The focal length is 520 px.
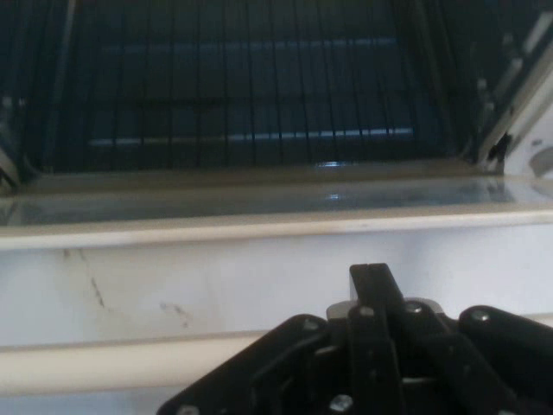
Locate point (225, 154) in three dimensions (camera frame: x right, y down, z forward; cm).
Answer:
(-4.5, -4.6, 45.9)

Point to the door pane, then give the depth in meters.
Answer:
[217,286], 0.418 meters

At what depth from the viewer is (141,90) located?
1.591 feet

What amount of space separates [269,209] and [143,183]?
0.109 meters

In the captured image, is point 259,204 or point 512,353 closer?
point 512,353

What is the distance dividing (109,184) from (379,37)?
0.298 m

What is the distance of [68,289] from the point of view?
0.411 metres

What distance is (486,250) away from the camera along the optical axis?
17.43 inches

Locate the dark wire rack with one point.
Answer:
(234, 86)

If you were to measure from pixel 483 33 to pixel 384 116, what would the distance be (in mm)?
104

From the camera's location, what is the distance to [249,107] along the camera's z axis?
0.482 meters

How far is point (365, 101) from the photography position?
49.0 cm

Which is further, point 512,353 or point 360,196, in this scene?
point 360,196

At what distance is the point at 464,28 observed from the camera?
47.4cm

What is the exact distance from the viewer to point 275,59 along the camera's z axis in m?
0.507

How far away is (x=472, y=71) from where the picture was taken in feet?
1.490

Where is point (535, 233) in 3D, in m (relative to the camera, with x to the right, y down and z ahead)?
(0.221, 0.023, 0.452)

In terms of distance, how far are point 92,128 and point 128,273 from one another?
13.9cm

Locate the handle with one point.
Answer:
(130, 364)
